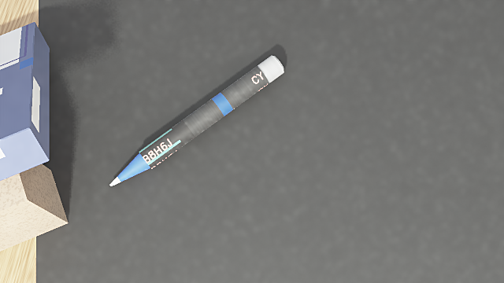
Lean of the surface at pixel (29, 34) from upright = 51°
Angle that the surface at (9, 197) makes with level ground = 0°
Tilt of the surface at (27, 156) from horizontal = 51°
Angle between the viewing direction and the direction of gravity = 18°
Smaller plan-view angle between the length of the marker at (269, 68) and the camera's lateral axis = 36°
